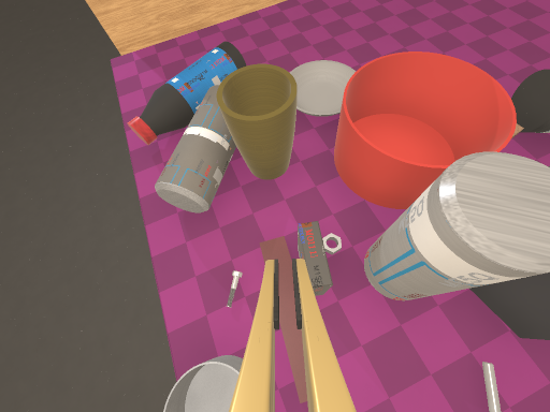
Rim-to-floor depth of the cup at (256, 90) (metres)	0.088 m
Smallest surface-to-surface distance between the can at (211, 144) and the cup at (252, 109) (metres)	0.007 m
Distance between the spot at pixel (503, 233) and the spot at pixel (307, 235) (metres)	0.102 m
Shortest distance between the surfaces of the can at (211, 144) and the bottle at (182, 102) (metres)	0.005 m
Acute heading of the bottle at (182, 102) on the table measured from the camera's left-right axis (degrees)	49°
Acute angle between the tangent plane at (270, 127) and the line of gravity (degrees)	2°
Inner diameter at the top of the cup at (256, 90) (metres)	0.054 m
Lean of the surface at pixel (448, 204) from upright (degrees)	45°
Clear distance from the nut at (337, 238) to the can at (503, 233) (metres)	0.021 m
